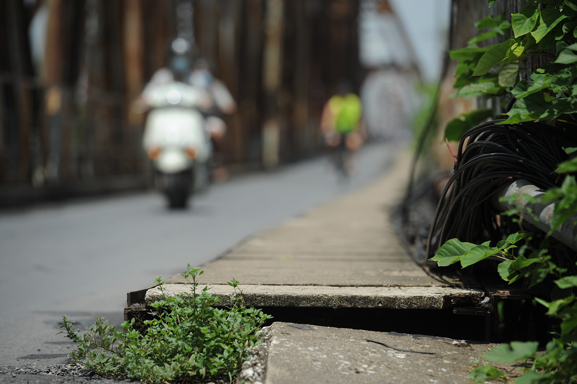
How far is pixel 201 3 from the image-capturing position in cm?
3042

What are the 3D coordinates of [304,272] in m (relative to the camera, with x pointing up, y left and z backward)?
(-0.36, -0.07, -5.59)

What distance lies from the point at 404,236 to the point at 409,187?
7.44 feet

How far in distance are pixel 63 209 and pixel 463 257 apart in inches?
467

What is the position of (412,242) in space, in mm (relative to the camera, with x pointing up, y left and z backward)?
(-307, -750, -7539)

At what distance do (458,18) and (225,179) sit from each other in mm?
19383

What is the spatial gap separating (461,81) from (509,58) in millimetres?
1149

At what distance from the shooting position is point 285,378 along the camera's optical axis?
3.55m

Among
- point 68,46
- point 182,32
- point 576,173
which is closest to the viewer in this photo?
point 576,173

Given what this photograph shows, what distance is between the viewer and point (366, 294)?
14.8 ft

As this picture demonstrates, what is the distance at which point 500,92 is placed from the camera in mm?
5000

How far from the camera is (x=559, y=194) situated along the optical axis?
9.36ft

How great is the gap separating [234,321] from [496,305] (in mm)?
939

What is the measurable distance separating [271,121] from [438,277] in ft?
112

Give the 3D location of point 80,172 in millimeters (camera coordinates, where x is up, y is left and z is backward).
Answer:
(301, 3164, -19000)

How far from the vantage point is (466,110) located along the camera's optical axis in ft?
25.9

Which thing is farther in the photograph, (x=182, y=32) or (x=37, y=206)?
(x=182, y=32)

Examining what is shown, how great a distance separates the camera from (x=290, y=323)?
14.8 ft

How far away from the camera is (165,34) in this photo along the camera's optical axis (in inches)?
1024

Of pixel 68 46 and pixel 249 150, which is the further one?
pixel 249 150

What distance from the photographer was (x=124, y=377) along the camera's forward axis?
4055 millimetres

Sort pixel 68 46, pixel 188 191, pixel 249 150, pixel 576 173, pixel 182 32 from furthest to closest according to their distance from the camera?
pixel 249 150 → pixel 182 32 → pixel 68 46 → pixel 188 191 → pixel 576 173

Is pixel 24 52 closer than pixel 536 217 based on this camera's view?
No
